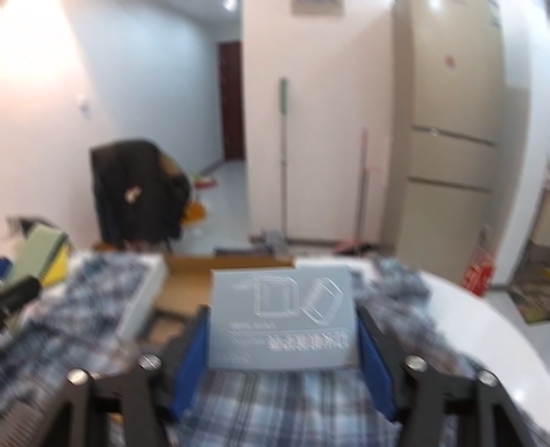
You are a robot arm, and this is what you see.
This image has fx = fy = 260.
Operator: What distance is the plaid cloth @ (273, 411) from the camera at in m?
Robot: The distance from the camera to the plaid cloth @ (273, 411) comes out to 0.24 m.
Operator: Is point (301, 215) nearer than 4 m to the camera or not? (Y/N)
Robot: Y
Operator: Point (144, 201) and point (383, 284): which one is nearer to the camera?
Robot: For point (144, 201) versus point (383, 284), closer to the camera is point (383, 284).
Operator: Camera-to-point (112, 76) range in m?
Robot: Looking through the camera, point (112, 76) is about 1.73 m away.
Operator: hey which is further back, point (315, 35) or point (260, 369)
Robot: Between point (315, 35) and point (260, 369), the more distant from the lens is point (315, 35).
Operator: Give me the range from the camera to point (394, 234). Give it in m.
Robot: The depth of point (394, 234) is 1.34 m.
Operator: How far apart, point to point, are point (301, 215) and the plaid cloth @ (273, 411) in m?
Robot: Between point (301, 215) and the plaid cloth @ (273, 411), the distance is 1.62 m.
